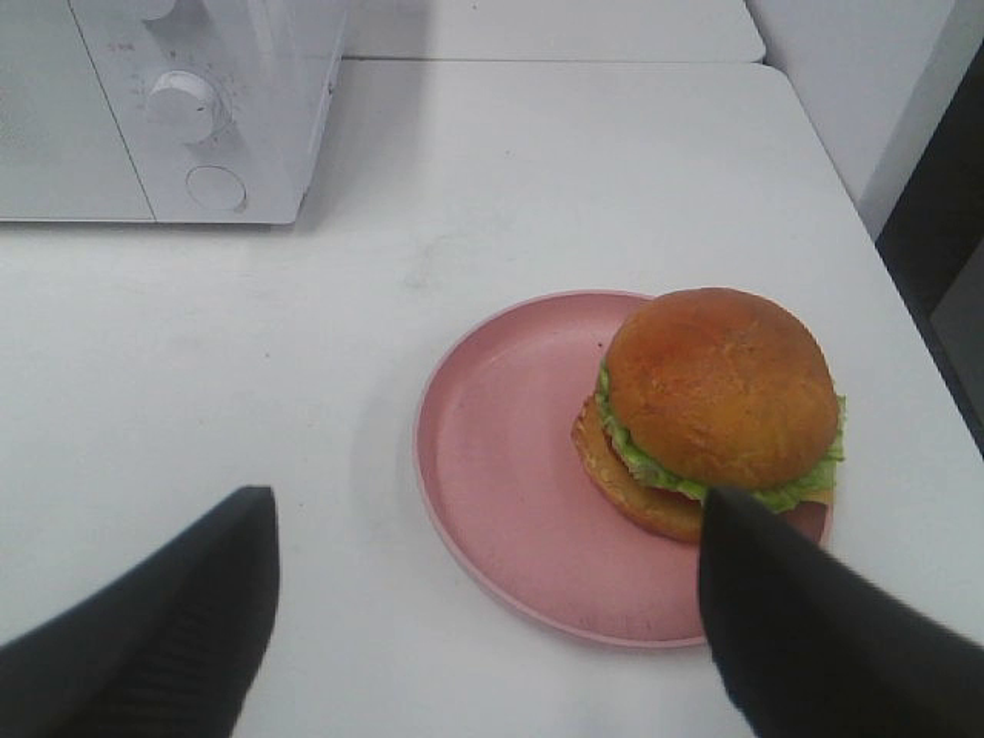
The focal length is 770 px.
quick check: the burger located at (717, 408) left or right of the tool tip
Right

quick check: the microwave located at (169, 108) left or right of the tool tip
Left

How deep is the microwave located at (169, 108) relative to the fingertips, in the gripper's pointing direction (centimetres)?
35.4 cm

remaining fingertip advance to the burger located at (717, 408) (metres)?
0.179 m

